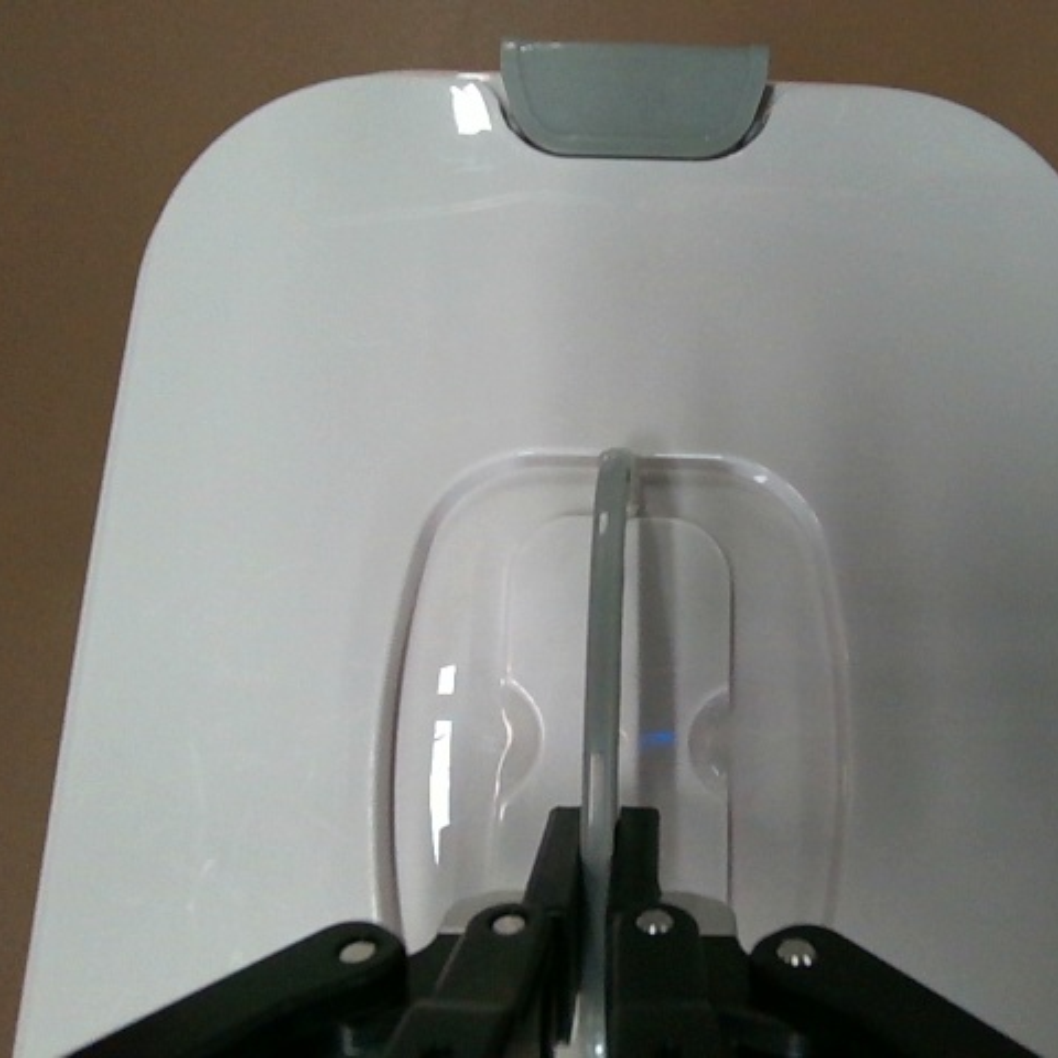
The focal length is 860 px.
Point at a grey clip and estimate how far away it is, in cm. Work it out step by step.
Pixel: (587, 100)
Endpoints: (508, 97), (762, 104)
Size in pixels = √((762 - 508)² + (104 - 97)²) = 254 px
Physical size ≈ 6.1 cm
Distance from the camera = focal length × physical size / size in pixels = 860 × 6.1 / 254 = 20.7 cm
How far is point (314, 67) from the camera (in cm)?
38.6
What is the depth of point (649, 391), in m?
0.199
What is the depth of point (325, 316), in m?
0.202
